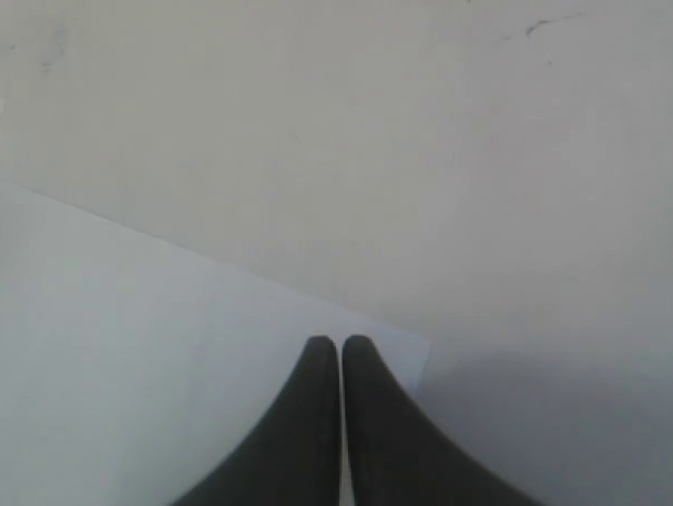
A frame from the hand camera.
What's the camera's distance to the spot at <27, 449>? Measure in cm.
Somewhere near 17.4 cm.
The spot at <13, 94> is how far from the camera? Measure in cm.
Estimated at 23.0 cm.
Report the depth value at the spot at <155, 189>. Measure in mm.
179 mm from the camera.
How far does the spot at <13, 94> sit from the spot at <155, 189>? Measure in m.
Estimated: 0.103 m.
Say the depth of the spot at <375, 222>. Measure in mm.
The spot at <375, 222> sits about 142 mm away.
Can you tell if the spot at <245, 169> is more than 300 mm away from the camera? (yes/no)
No.
